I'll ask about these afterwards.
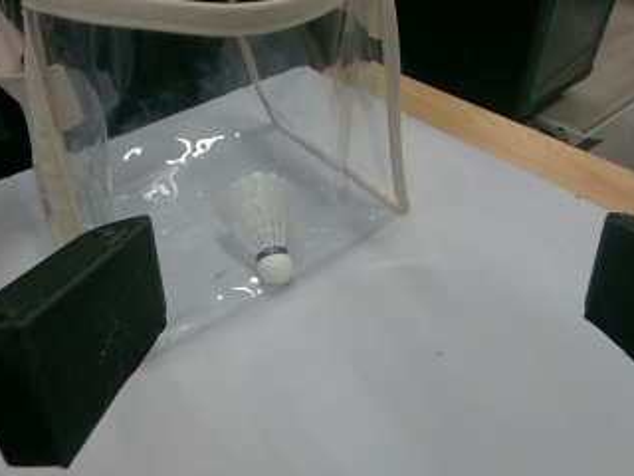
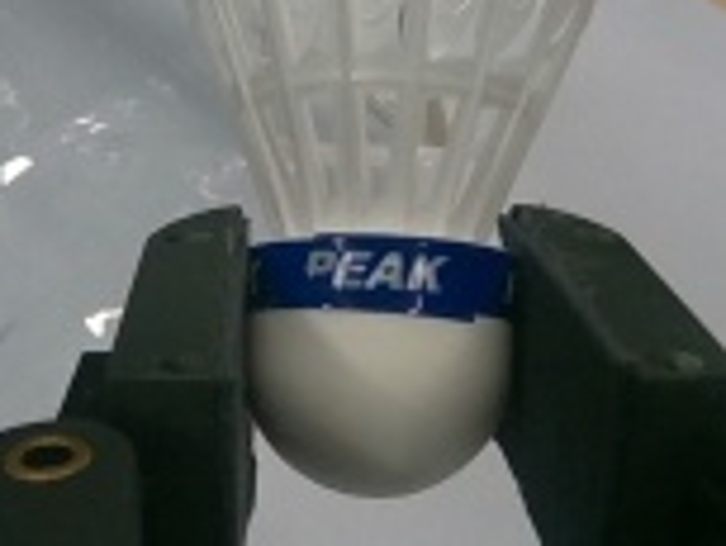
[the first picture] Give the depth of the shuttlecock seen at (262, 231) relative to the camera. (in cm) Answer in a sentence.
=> I'd say 32.2 cm.
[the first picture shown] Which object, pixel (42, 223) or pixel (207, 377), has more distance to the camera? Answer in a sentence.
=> The more distant is pixel (42, 223).
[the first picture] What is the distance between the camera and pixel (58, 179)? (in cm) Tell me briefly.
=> Roughly 20.9 cm.
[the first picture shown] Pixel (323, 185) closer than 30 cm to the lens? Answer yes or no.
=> no
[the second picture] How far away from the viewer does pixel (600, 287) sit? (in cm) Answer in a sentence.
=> The camera is 9.2 cm from pixel (600, 287).
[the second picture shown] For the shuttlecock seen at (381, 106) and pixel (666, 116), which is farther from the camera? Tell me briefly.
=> pixel (666, 116)
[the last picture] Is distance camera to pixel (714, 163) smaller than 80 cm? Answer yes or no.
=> yes
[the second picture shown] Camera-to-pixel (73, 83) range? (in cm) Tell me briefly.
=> Maybe 38.8 cm.
